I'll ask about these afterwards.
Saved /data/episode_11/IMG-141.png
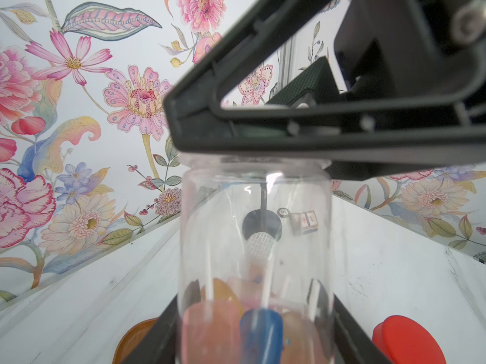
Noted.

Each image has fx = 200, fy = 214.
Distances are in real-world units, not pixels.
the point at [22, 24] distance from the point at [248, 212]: 465 millimetres
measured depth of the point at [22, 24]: 316 millimetres
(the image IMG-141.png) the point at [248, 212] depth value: 71 millimetres
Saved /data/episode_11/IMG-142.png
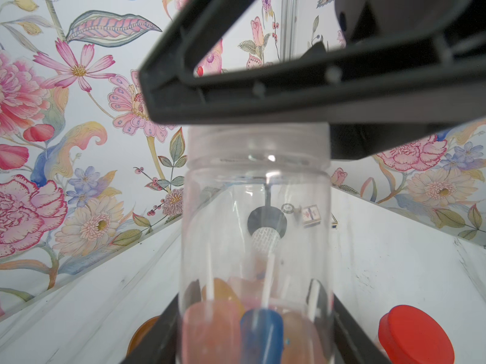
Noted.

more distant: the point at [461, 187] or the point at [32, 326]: The point at [461, 187]
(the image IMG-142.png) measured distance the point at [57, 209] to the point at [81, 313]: 186 millimetres
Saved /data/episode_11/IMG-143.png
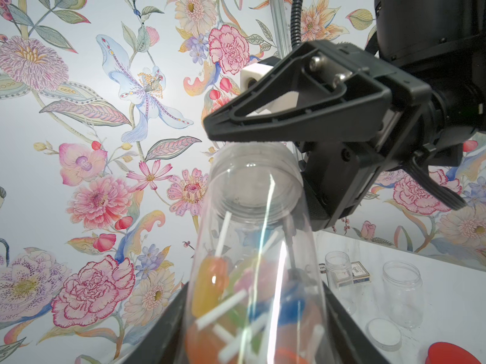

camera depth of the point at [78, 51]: 475 millimetres
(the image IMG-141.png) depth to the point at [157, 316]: 367 millimetres
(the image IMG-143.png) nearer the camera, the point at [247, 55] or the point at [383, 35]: The point at [383, 35]
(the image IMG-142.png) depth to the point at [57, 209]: 420 millimetres
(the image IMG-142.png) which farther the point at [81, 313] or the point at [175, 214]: The point at [175, 214]
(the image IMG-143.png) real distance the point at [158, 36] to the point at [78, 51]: 194 millimetres
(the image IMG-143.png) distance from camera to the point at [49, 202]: 451 millimetres
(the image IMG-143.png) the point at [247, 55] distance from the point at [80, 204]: 672 millimetres
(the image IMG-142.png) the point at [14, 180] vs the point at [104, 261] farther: The point at [104, 261]
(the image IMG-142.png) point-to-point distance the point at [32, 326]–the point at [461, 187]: 955 millimetres
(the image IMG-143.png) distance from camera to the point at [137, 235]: 543 millimetres
